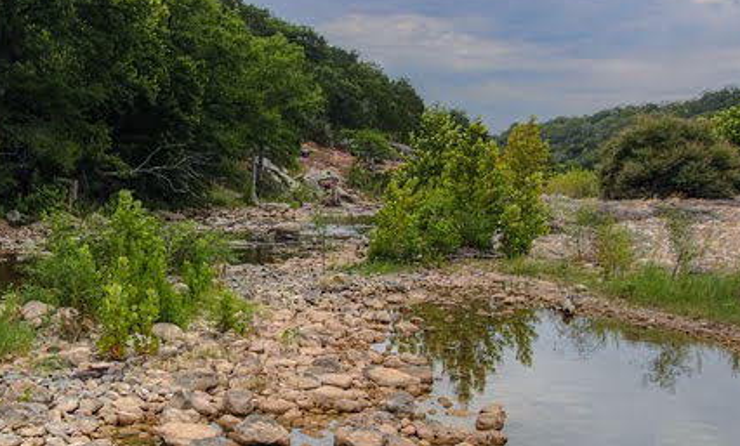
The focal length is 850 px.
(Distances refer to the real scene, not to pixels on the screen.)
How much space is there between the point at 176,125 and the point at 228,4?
115 feet

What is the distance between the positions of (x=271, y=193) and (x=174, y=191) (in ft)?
40.4

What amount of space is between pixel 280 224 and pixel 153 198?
7357 mm

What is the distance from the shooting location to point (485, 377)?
10591 mm

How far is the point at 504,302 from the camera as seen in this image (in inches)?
628

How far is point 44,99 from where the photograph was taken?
3022cm

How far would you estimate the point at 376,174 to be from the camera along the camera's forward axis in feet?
200

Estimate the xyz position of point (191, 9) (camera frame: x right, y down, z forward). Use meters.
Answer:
(-8.23, -9.81, 38.19)

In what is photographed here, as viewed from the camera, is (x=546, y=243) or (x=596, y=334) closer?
(x=596, y=334)

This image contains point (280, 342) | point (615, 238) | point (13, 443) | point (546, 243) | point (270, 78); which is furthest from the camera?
point (270, 78)

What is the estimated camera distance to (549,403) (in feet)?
31.2

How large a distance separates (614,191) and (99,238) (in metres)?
25.6

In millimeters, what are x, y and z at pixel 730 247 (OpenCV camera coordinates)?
(7745, 564, 20545)

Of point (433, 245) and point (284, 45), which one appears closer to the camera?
point (433, 245)

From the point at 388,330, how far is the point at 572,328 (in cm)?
297

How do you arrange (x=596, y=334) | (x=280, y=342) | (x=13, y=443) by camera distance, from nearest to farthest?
(x=13, y=443)
(x=280, y=342)
(x=596, y=334)

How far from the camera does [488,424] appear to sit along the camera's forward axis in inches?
329

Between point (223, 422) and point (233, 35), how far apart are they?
34690 millimetres

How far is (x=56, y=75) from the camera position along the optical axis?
29.5m

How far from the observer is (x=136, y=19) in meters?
30.9

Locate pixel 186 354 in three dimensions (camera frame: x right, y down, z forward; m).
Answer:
(-2.25, 1.62, 10.09)

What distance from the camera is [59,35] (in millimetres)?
27497

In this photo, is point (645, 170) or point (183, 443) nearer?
point (183, 443)
